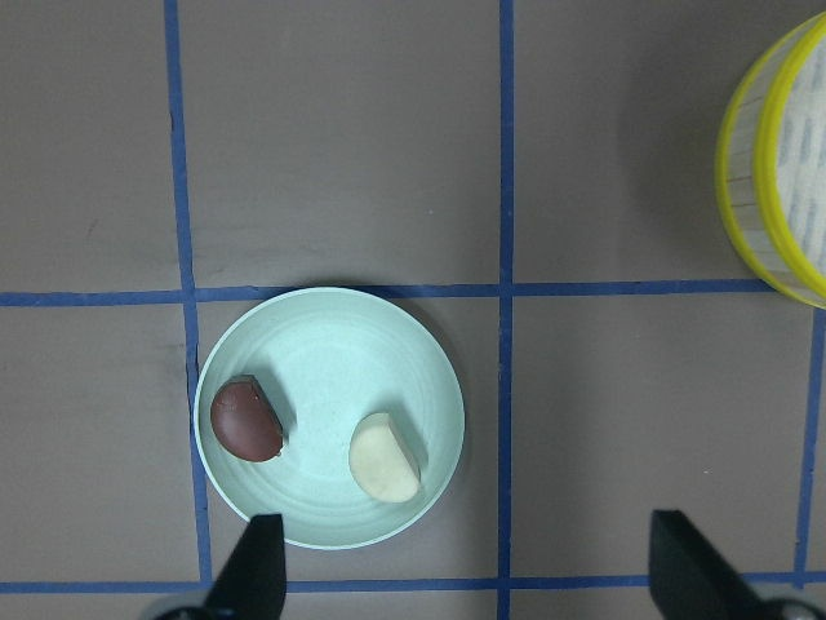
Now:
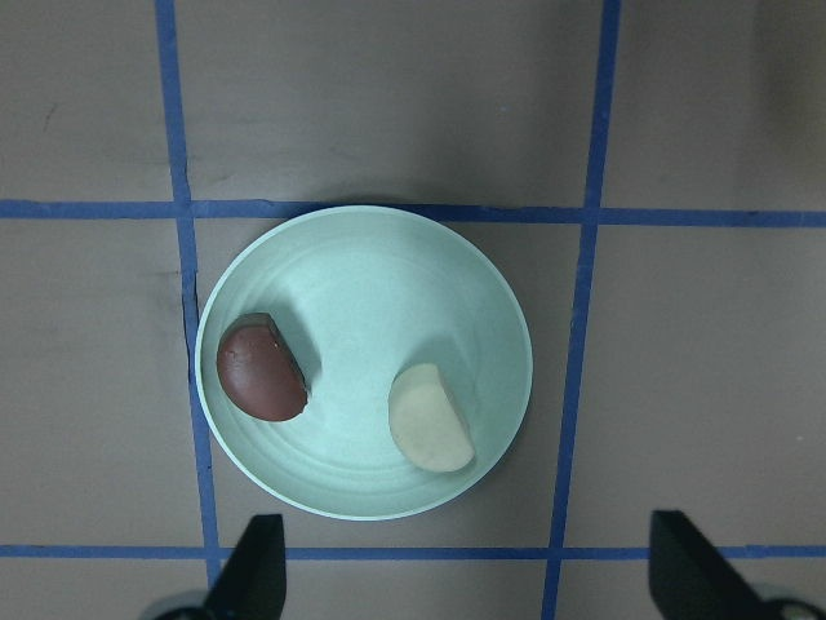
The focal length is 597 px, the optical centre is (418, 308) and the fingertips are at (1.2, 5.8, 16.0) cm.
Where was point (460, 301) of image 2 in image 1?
[405, 361]
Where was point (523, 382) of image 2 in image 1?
[458, 427]
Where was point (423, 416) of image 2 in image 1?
[374, 453]
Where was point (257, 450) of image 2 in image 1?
[244, 490]
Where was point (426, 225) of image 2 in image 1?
[372, 300]
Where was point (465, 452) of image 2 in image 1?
[411, 483]
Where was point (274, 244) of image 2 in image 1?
[257, 319]
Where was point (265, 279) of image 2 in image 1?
[251, 348]
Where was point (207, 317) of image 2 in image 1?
[204, 377]
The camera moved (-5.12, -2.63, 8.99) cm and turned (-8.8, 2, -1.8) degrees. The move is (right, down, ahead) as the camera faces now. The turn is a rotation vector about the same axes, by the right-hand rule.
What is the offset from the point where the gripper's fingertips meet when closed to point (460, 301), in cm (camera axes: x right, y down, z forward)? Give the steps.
In image 1: (405, 361)
Lens distortion: small
Corrected for the turn = (405, 361) rotated by (8.8, -2, 1.8) degrees = (384, 268)
Parallax in x = 384 - 460 = -76 px
Pixels from centre = 384 - 418 = -34 px
Depth = (focal length * move right - pixels from centre * move ahead) / parallax = (597 * (-5.12) - (-34) * 8.99) / (-76) = (-3056.64 - (-305.66)) / (-76) = -2750.98 / (-76) = 36.2 cm
Right of the camera = (x - centre x) * depth / focal length = (460 - 418) * 36.2 / 597 = 2.5 cm
Down from the camera = (y - centre y) * depth / focal length = (301 - 308) * 36.2 / 597 = -0.4 cm
From the fingertips = (right, down, depth) - fingertips = (2.5, -0.4, 36.2) - (1.2, 5.8, 16.0) = (1.3, -6.2, 20.2) cm
Between the fingers? no
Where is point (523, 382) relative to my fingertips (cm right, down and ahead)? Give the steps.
In image 1: (458, 427)
Lens distortion: small
Corrected for the turn = (458, 427) rotated by (8.8, -2, 1.8) degrees = (434, 335)
Parallax in x = 434 - 523 = -89 px
Pixels from centre = 434 - 418 = 16 px
Depth = (focal length * move right - pixels from centre * move ahead) / parallax = (597 * (-5.12) - 16 * 8.99) / (-89) = (-3056.64 - 143.84) / (-89) = -3200.48 / (-89) = 36.0 cm
Right of the camera = (x - centre x) * depth / focal length = (523 - 418) * 36.0 / 597 = 6.3 cm
Down from the camera = (y - centre y) * depth / focal length = (382 - 308) * 36.0 / 597 = 4.5 cm
From the fingertips = (right, down, depth) - fingertips = (6.3, 4.5, 36.0) - (1.2, 5.8, 16.0) = (5.1, -1.3, 20.0) cm
Between the fingers? no
